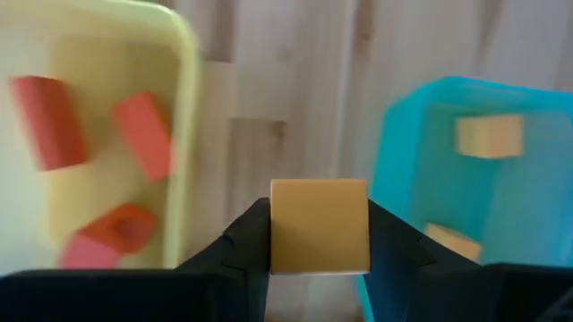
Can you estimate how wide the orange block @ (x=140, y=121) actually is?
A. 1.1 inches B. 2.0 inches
A.
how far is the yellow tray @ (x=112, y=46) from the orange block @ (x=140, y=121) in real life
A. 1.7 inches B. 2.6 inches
B.
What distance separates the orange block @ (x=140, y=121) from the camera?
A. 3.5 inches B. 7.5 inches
B.
